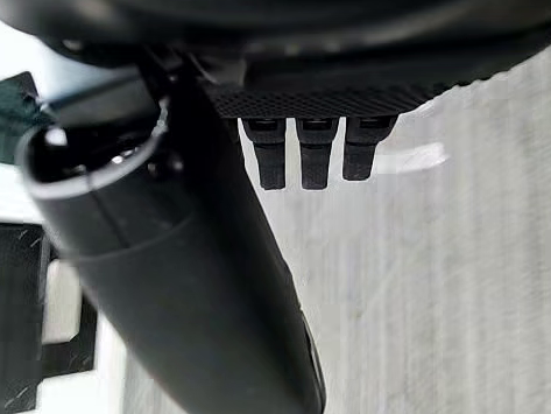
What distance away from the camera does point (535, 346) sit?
0.516m

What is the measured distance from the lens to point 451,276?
2.022 ft

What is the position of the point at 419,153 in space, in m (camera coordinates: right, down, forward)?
(0.285, -0.106, 0.686)

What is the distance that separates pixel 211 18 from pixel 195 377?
0.058m

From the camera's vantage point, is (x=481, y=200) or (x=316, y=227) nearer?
(x=481, y=200)

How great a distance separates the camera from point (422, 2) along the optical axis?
43mm

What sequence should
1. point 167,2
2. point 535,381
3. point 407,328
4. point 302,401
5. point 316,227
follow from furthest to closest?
point 316,227
point 407,328
point 535,381
point 302,401
point 167,2

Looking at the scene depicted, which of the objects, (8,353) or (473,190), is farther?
(8,353)

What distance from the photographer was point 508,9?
0.044 meters

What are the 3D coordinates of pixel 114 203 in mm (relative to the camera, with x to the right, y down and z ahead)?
(-21, 0, 47)

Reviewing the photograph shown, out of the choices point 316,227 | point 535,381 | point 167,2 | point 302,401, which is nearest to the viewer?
point 167,2

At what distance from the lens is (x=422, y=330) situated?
64.0cm

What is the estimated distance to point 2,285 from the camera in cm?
98.9

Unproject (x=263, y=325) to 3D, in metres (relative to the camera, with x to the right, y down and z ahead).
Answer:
(-0.002, 0.021, 0.060)

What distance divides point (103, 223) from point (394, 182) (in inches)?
28.44

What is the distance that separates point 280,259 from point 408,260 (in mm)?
667

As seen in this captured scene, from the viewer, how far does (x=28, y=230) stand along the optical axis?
1.058 m

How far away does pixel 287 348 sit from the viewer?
65 mm

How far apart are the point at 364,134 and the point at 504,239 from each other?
0.563 metres

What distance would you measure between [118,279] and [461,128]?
0.706 meters

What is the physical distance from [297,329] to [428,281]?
2.137 feet

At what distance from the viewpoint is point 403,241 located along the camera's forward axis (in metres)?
0.687

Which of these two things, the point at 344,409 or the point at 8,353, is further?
the point at 8,353
